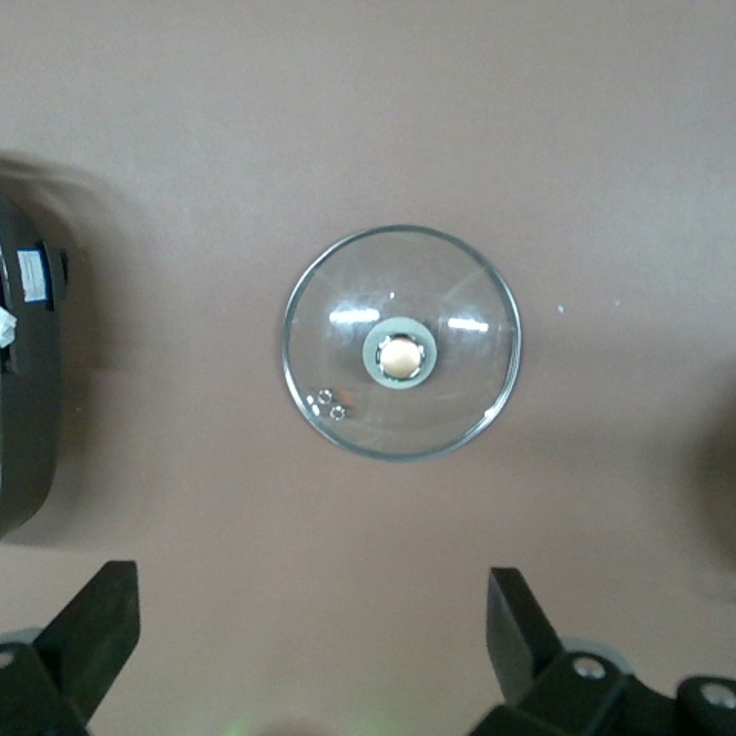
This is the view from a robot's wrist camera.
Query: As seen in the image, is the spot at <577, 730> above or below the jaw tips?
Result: Below
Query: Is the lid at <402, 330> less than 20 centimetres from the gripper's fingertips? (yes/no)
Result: No
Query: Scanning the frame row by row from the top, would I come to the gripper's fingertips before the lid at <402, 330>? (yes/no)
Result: No
